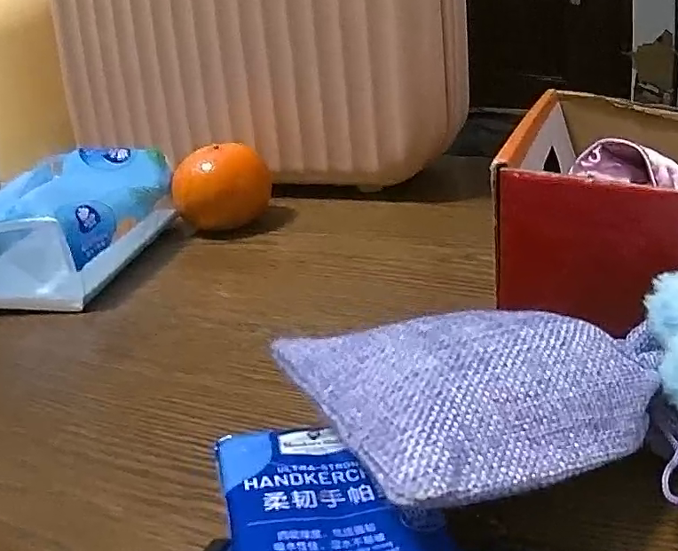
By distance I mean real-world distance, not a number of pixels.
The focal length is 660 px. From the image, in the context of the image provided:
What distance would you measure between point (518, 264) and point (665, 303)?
0.273ft

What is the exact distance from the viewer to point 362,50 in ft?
1.34

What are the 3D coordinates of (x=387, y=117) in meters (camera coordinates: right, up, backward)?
(0.031, 0.104, -0.425)

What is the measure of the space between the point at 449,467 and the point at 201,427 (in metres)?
0.13

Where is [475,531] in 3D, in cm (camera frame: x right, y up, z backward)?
(3.9, -7.2, -17.5)

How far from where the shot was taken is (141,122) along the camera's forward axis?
493 millimetres

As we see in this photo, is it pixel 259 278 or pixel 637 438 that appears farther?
pixel 259 278

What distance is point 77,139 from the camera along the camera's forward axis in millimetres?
527

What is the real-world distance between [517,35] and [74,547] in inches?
188.88

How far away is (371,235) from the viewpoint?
395mm

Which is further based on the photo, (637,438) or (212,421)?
(212,421)

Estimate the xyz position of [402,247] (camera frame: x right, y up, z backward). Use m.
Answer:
(0.036, 0.016, -0.375)

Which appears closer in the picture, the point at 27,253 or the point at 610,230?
the point at 610,230

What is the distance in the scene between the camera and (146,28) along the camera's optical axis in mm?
456

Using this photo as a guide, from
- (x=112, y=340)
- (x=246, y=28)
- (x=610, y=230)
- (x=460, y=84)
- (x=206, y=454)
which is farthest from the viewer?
(x=460, y=84)

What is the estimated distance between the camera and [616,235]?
24.3cm

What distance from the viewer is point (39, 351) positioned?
0.996 feet

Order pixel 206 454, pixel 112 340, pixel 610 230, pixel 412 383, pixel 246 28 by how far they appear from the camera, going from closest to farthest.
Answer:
pixel 412 383, pixel 206 454, pixel 610 230, pixel 112 340, pixel 246 28

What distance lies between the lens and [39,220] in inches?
12.62

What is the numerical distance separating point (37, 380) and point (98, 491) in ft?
0.31

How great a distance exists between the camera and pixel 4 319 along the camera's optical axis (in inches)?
13.56

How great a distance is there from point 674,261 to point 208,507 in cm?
19.5

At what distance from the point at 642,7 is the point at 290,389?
4678 millimetres
